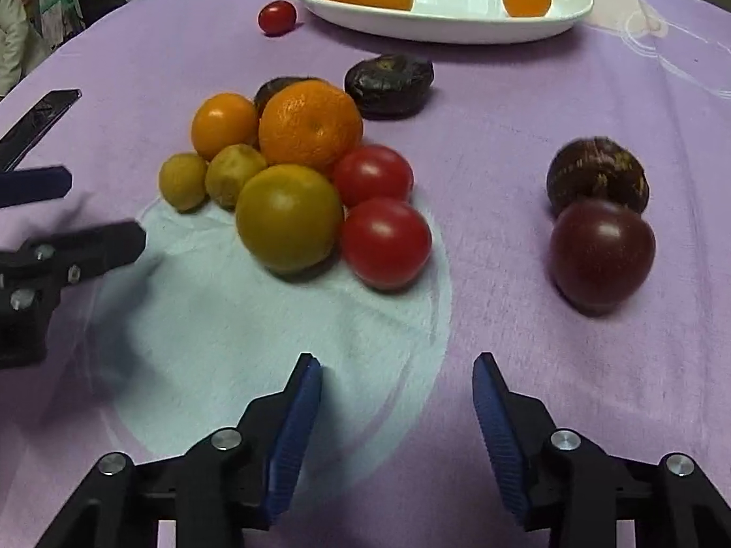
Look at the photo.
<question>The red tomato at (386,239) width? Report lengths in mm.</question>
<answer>roughly 31 millimeters</answer>
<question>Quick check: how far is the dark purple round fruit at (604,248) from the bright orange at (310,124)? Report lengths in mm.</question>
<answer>My estimate is 117 millimeters.</answer>
